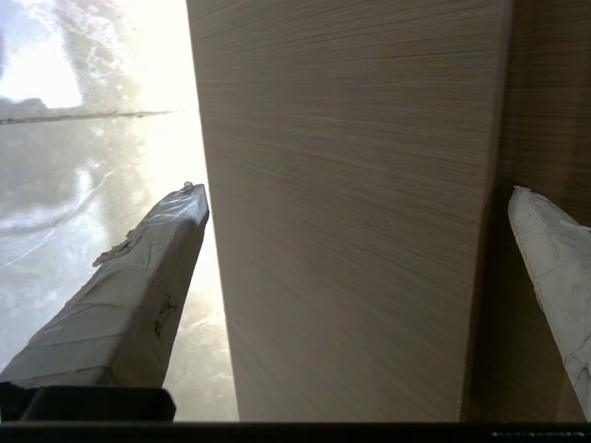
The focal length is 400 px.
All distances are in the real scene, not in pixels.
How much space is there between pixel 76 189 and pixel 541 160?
0.47 m

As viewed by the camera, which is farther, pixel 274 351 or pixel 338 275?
pixel 274 351

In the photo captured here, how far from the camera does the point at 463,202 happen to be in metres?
0.12

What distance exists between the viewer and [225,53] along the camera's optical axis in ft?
0.79

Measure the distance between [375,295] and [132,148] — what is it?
1.327 feet

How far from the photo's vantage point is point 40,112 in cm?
43.4

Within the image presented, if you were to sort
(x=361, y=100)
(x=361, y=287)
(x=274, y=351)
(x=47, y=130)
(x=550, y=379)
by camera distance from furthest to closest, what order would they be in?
1. (x=47, y=130)
2. (x=274, y=351)
3. (x=361, y=287)
4. (x=361, y=100)
5. (x=550, y=379)

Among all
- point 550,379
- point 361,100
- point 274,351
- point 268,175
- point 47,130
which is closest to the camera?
point 550,379

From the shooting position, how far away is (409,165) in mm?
136

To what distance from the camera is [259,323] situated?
287 mm

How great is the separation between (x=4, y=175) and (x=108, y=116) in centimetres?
11.7

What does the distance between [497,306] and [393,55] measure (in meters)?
0.09

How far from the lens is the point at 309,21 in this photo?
167 millimetres

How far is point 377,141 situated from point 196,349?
20.58 inches

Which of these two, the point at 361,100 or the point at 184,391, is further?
the point at 184,391

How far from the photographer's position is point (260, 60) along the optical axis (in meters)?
0.21

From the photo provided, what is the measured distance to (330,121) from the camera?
16.8 centimetres

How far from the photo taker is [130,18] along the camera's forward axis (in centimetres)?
45.2

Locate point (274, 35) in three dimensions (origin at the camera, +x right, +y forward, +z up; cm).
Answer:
(-1.0, 19.1, 8.8)

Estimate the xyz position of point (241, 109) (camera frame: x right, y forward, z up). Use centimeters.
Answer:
(-3.1, 23.7, 6.5)

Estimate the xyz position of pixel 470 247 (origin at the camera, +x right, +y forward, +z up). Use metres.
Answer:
(0.056, 0.123, -0.008)

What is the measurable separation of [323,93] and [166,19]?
0.38 metres

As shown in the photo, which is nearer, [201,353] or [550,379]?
[550,379]
